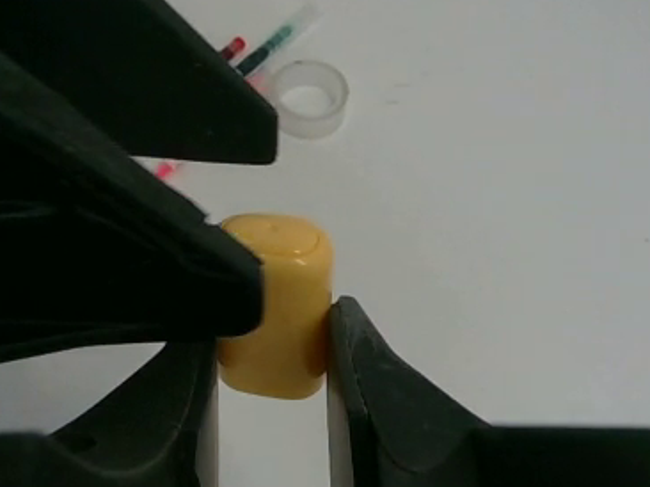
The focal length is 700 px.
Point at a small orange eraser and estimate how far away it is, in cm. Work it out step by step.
Position in the image: (276, 359)
Opposite edges: (273, 394), (278, 215)
Size in the image = sqrt((278 - 273)^2 + (394 - 215)^2) = 179 px
Actual size: about 3.7 cm
Depth = focal length * actual size / size in the image = 700 * 3.7 / 179 = 14.5 cm
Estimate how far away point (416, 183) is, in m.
0.431
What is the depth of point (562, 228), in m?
0.419
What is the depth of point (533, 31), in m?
0.502
